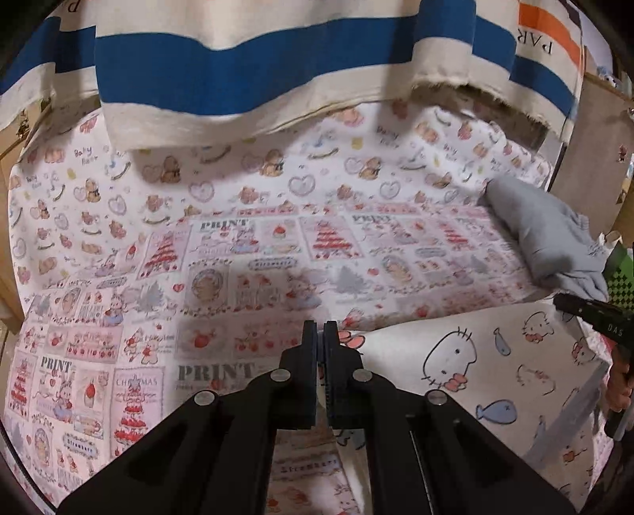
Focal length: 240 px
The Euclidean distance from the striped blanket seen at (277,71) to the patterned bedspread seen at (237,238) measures 16.3 centimetres.
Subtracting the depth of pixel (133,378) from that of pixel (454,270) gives 11.4 centimetres.
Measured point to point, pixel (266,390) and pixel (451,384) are 10.7 centimetres apart.
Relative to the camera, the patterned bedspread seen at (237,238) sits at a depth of 23.8 centimetres.
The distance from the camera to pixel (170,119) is 14.1 centimetres.
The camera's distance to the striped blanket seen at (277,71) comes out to 14.7 centimetres.
